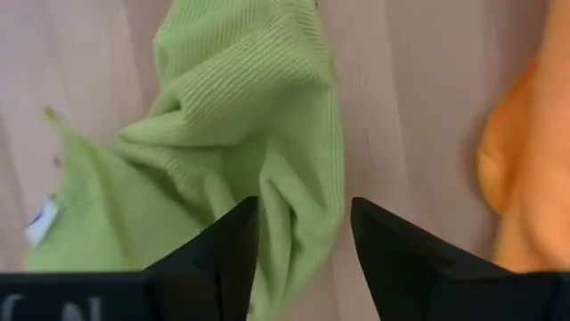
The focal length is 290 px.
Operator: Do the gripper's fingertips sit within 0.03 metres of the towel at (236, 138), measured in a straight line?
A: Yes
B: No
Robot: B
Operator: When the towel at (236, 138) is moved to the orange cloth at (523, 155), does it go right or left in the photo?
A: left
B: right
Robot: B
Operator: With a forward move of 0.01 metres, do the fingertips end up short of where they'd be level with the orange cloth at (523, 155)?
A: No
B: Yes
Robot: B
